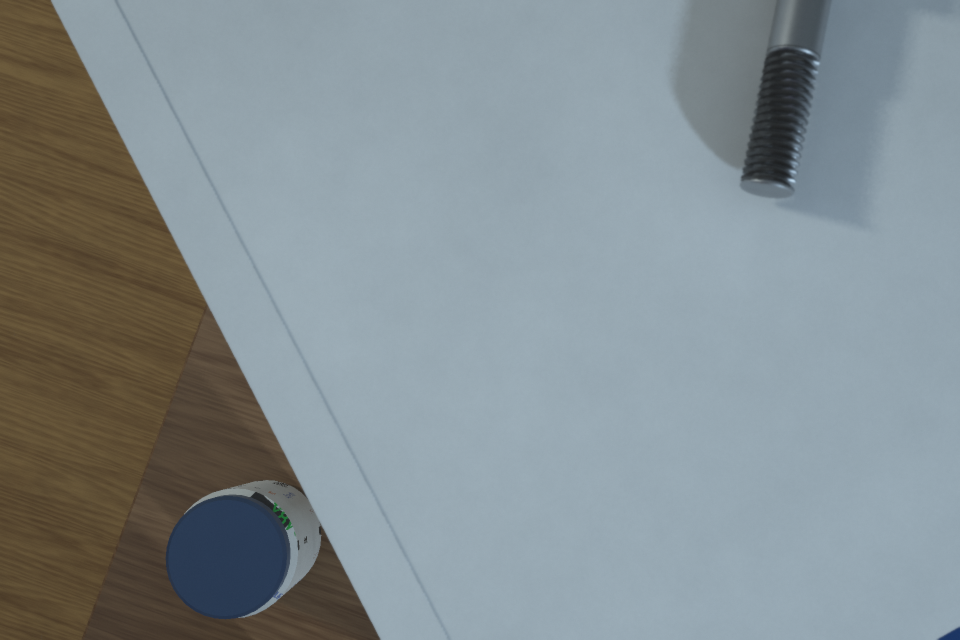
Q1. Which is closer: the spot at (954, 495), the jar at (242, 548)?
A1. the spot at (954, 495)

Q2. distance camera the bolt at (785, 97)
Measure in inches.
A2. about 8.8 in

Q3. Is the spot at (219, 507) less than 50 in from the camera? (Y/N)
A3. Y

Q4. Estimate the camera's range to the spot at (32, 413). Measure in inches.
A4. about 58.1 in

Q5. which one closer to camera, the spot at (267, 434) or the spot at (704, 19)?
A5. the spot at (704, 19)

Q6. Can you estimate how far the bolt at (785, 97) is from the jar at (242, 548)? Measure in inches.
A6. about 16.5 in

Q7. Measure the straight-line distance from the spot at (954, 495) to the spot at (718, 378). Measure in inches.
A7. about 2.3 in

